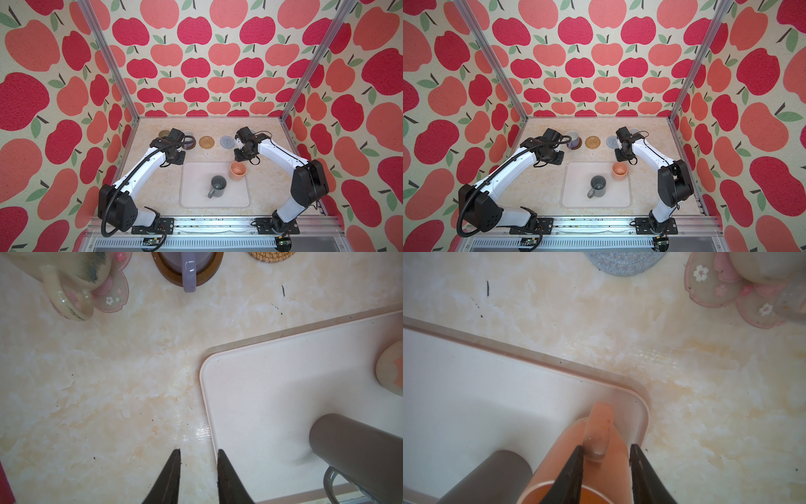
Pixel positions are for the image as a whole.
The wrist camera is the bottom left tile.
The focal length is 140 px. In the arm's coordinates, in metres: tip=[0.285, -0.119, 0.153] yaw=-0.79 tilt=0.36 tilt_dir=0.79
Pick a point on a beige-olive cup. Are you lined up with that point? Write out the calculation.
Beige-olive cup: pixel (65, 278)
Spot straight below the gripper: (197, 398)
Error right in the picture ~ -0.141 m
Error up in the picture ~ 0.143 m
Picture right, in the arm's axes = (cos(yaw), sin(yaw)) = (cos(-0.79), sin(-0.79)) = (0.704, -0.710)
Picture up, in the arm's axes = (-sin(yaw), cos(yaw)) = (0.710, 0.704)
Move = error right * picture right + error up * picture up = -0.141 * (0.704, -0.710) + 0.143 * (0.710, 0.704) = (0.002, 0.201) m
New position = tip + move = (0.285, -0.119) + (0.002, 0.201) = (0.287, 0.082) m
Length of the move = sqrt(0.002**2 + 0.201**2) = 0.201 m
Lined up (within 0.02 m)? 0.201 >= 0.02, so no
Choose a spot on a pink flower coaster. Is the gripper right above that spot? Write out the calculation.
Pink flower coaster: pixel (113, 295)
Spot straight below the gripper: (197, 398)
Error right in the picture ~ -0.129 m
Error up in the picture ~ 0.154 m
Picture right, in the arm's axes = (cos(yaw), sin(yaw)) = (cos(-0.79), sin(-0.79)) = (0.704, -0.710)
Picture up, in the arm's axes = (-sin(yaw), cos(yaw)) = (0.710, 0.704)
Move = error right * picture right + error up * picture up = -0.129 * (0.704, -0.710) + 0.154 * (0.710, 0.704) = (0.019, 0.200) m
New position = tip + move = (0.285, -0.119) + (0.019, 0.200) = (0.304, 0.081) m
Length of the move = sqrt(0.019**2 + 0.200**2) = 0.201 m
Lined up (within 0.02 m)? 0.201 >= 0.02, so no
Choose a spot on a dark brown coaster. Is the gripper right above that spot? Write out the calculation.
Dark brown coaster: pixel (174, 278)
Spot straight below the gripper: (197, 398)
Error right in the picture ~ -0.033 m
Error up in the picture ~ 0.172 m
Picture right, in the arm's axes = (cos(yaw), sin(yaw)) = (cos(-0.79), sin(-0.79)) = (0.704, -0.710)
Picture up, in the arm's axes = (-sin(yaw), cos(yaw)) = (0.710, 0.704)
Move = error right * picture right + error up * picture up = -0.033 * (0.704, -0.710) + 0.172 * (0.710, 0.704) = (0.099, 0.145) m
New position = tip + move = (0.285, -0.119) + (0.099, 0.145) = (0.384, 0.026) m
Length of the move = sqrt(0.099**2 + 0.145**2) = 0.176 m
Lined up (within 0.02 m)? 0.176 >= 0.02, so no
